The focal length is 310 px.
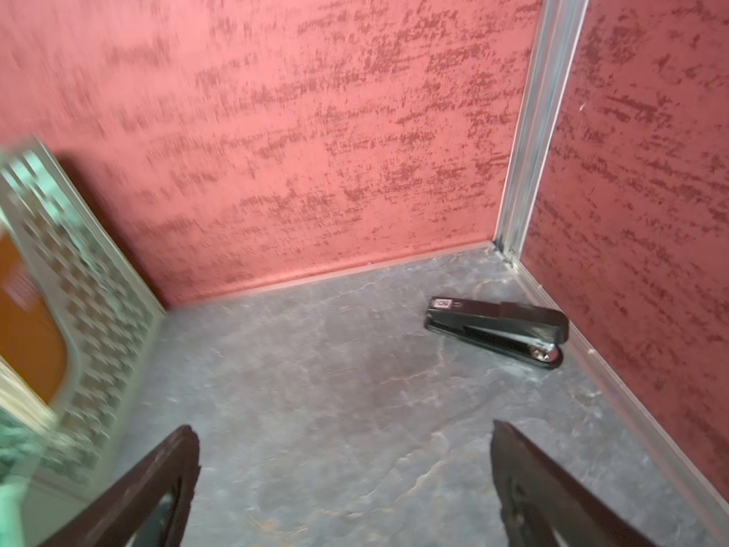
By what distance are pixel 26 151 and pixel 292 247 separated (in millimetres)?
324

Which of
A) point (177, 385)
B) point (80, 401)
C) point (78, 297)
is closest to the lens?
point (80, 401)

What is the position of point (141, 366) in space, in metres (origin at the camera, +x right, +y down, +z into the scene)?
(-0.313, 0.121, 0.405)

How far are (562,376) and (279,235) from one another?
40.5 cm

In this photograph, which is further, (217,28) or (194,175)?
(194,175)

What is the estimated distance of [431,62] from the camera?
1.232ft

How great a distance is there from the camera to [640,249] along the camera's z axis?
34.1cm

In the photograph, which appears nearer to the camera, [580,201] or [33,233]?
[33,233]

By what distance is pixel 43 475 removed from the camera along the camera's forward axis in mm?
248

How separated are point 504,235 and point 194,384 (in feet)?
1.705

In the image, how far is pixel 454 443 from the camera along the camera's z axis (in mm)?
321

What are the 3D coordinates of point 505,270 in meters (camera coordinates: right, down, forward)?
(0.208, -0.004, 0.479)

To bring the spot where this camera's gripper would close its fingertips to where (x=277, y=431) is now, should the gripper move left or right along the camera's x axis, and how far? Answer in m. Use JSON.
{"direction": "left", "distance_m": 0.092}

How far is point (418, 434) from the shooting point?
0.329 m

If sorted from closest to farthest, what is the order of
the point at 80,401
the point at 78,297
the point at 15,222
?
the point at 15,222, the point at 80,401, the point at 78,297

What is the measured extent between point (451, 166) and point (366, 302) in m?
0.227

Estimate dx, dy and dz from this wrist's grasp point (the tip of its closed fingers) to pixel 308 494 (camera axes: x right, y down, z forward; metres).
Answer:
(-0.048, 0.151, 0.203)

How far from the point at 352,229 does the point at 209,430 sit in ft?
1.066

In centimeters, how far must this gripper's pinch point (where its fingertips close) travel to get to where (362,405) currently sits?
27.5

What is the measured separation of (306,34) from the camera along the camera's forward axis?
330 mm

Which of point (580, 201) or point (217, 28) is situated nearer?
point (217, 28)

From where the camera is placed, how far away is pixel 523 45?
1.269 feet

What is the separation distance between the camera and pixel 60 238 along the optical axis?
31.4 centimetres

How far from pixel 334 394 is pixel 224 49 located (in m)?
0.385

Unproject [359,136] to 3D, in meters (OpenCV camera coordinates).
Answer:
(-0.009, -0.172, 0.411)

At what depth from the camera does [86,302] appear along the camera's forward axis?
0.333m

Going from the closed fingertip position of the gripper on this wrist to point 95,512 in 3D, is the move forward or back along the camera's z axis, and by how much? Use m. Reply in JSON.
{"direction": "back", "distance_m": 0.035}
